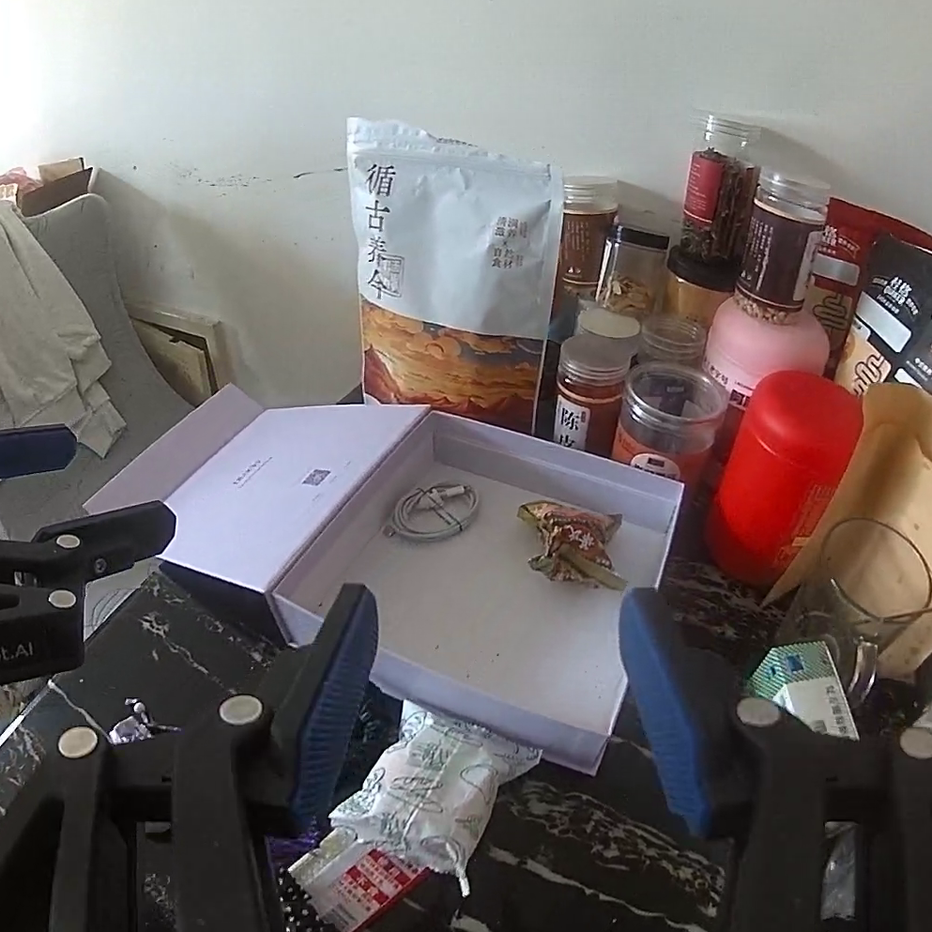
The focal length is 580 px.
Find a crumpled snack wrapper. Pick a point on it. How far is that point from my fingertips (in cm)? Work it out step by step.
Where the fingertips would meet: pixel (500, 603), depth ≈ 12.9 cm
Crumpled snack wrapper: pixel (570, 542), depth ≈ 39.6 cm
Ahead = object depth - fingertip depth = 39.6 - 12.9 = 26.7 cm
Right of the fingertips ≈ 5.1 cm
Down from the fingertips ≈ 3.1 cm
Straight-line distance = sqrt(ahead^2 + right^2 + down^2) = sqrt(26.7^2 + 5.1^2 + 3.1^2) = 27.4 cm
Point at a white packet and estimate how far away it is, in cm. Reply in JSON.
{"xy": [435, 792], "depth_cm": 26.3}
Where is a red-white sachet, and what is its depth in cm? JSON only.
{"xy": [359, 875], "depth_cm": 24.8}
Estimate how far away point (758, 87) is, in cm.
42.4
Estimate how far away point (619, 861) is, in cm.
26.8
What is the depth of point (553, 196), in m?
0.383
